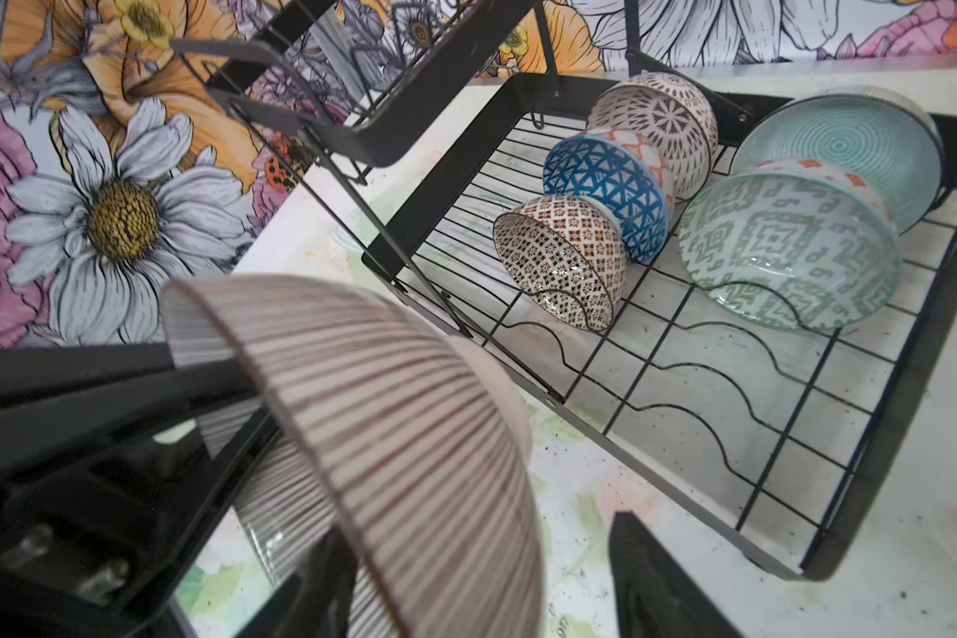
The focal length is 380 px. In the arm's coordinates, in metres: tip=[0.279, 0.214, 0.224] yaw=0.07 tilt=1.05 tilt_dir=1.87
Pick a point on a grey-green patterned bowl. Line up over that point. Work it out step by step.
Grey-green patterned bowl: pixel (788, 234)
Spot straight below the gripper: (597, 552)
Error right in the picture ≈ 0.168 m
Error up in the picture ≈ 0.183 m
Picture right, in the arm's axes = (cos(yaw), sin(yaw)) = (cos(0.07), sin(0.07)) = (0.998, 0.070)
Picture up, in the arm's axes = (-sin(yaw), cos(yaw)) = (-0.070, 0.998)
Move = error right × picture right + error up × picture up = 0.168 × (0.998, 0.070) + 0.183 × (-0.070, 0.998) = (0.155, 0.194) m
Target = tip + move = (0.279, 0.214) + (0.155, 0.194) = (0.434, 0.408) m
Distance to move = √(0.155² + 0.194²) = 0.248 m
Lined up before moving (within 0.02 m)? 0.248 ≥ 0.02, so no
